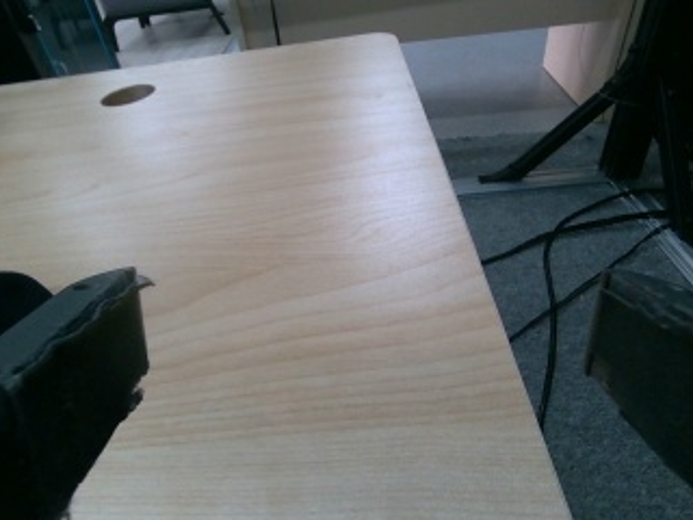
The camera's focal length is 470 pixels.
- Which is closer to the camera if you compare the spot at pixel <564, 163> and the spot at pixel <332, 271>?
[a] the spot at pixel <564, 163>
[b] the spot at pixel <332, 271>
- [b]
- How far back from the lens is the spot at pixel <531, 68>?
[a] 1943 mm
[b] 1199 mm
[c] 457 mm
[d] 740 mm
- [a]
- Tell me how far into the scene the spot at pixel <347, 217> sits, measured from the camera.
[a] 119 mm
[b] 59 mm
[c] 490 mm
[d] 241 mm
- [d]
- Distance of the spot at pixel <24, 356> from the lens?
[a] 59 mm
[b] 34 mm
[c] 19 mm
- [a]
